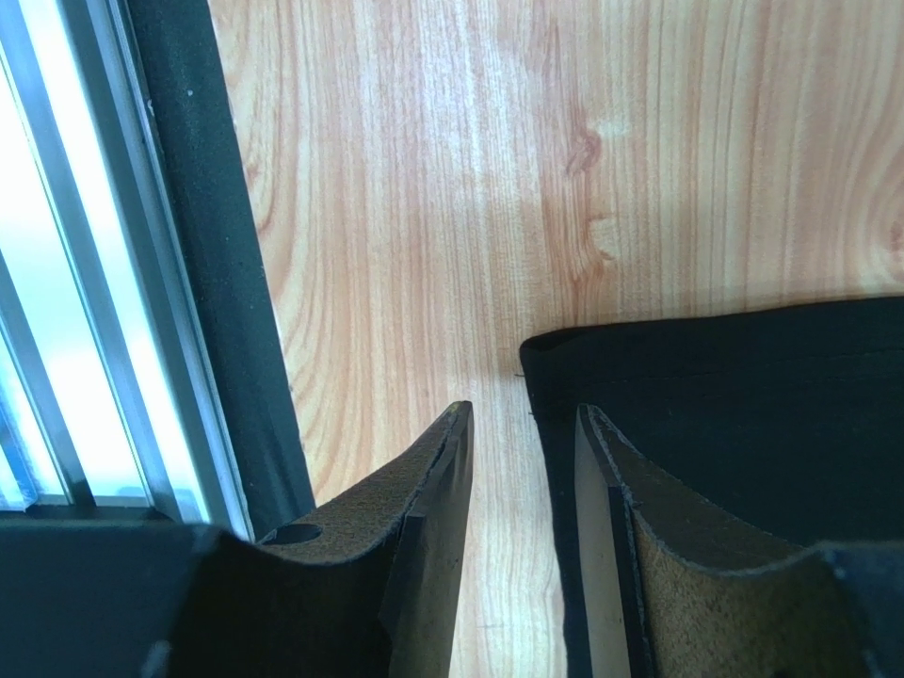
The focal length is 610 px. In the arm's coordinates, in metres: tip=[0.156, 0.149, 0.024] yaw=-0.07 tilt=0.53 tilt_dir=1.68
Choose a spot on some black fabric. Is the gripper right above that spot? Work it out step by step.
Black fabric: pixel (900, 417)
Going straight down, the gripper lands at: (530, 393)
Offset right in the picture ≈ 0.096 m
Offset up in the picture ≈ -0.001 m
Picture right, in the arm's axes = (cos(yaw), sin(yaw)) = (cos(-0.07), sin(-0.07)) = (0.998, -0.070)
Picture up, in the arm's axes = (-sin(yaw), cos(yaw)) = (0.070, 0.998)
Move = offset right · picture right + offset up · picture up = 0.096 · (0.998, -0.070) + (-0.001) · (0.070, 0.998) = (0.096, -0.008) m
Target = tip + move = (0.156, 0.149) + (0.096, -0.008) = (0.252, 0.141) m
Length of the move = √(0.096² + (-0.008)²) = 0.096 m
Lined up (within 0.02 m)? 0.096 ≥ 0.02, so no
